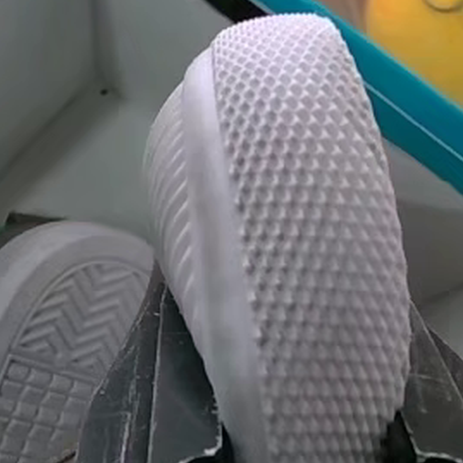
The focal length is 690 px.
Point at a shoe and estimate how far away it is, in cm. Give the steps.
Position in the image: (281, 255)
Opposite edges: (181, 311), (406, 273)
Size in the image = √((406 - 181)² + (311 - 273)²) = 228 px
Real size ≈ 2.2 cm
Depth = focal length × real size / size in the image = 690 × 2.2 / 228 = 6.7 cm
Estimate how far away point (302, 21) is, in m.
0.076
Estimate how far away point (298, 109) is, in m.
0.066
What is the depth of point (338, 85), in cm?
6.9
